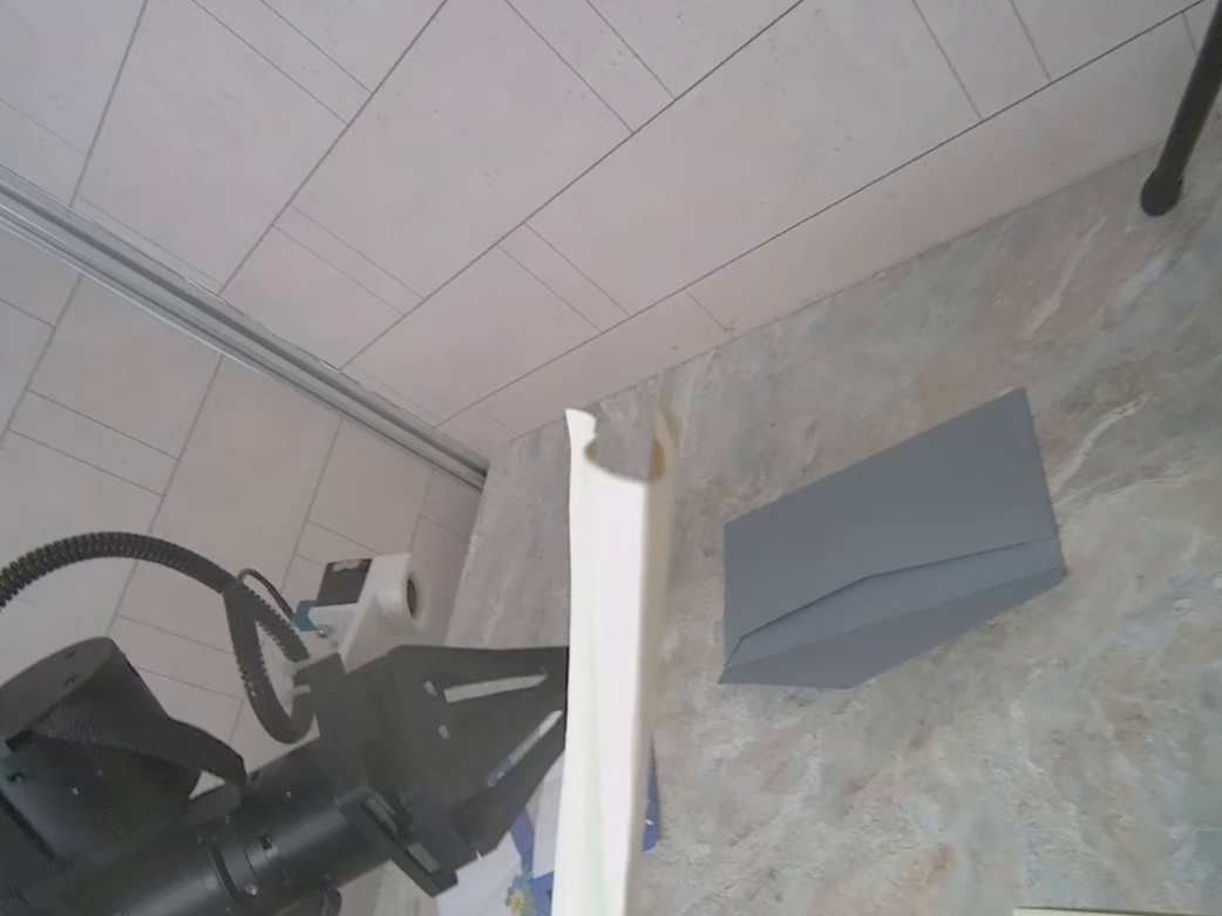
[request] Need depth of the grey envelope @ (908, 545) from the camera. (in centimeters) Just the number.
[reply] 48.7
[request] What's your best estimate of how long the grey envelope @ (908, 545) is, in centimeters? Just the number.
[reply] 22.3
